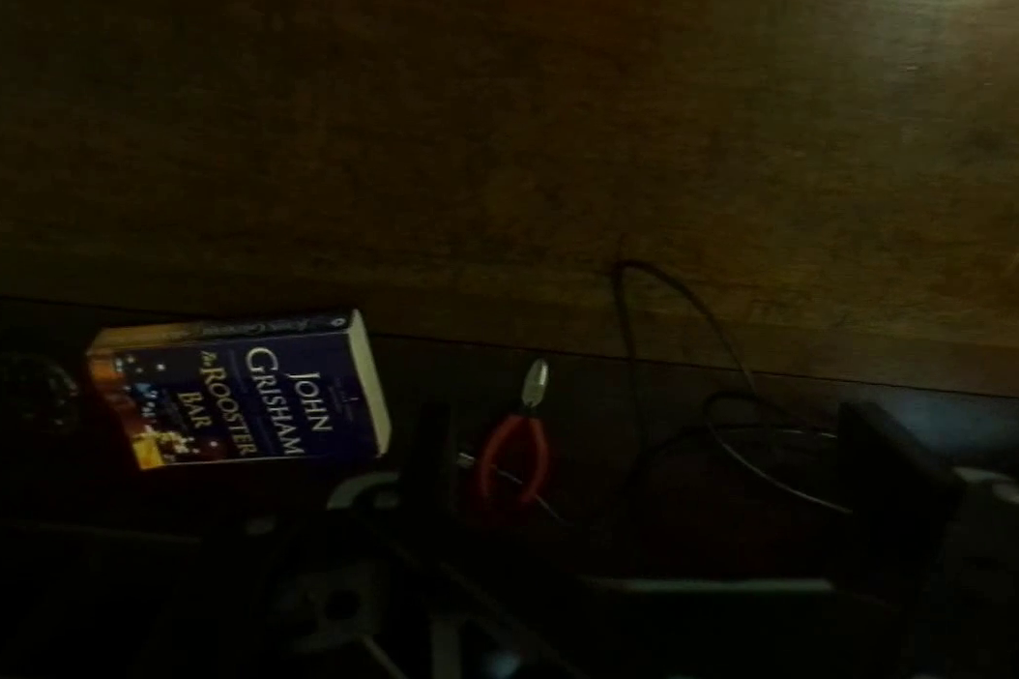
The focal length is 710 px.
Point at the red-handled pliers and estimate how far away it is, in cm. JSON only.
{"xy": [518, 418], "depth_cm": 52.7}
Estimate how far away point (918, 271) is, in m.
0.46
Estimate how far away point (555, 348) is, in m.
0.50
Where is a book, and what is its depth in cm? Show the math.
Position in the image: (222, 389)
Opposite edges: (108, 404), (379, 383)
Size in pixels = √((379 − 108)² + (404 − 383)²) = 272 px
Physical size ≈ 19.8 cm
Distance from the camera = focal length × physical size / size in pixels = 710 × 19.8 / 272 = 51.7 cm
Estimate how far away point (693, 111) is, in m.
0.42
